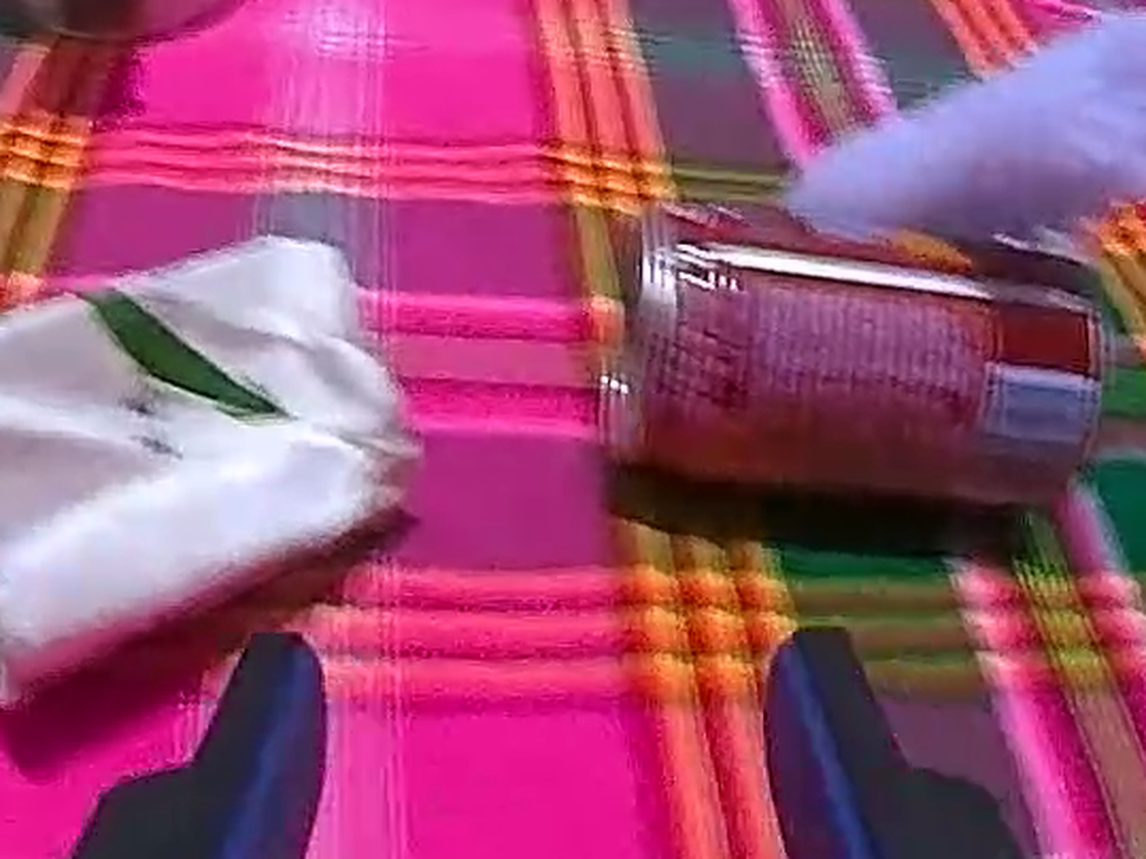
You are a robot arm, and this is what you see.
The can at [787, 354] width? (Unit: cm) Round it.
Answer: Approximately 4 cm.
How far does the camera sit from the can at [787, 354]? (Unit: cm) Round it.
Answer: Approximately 22 cm.
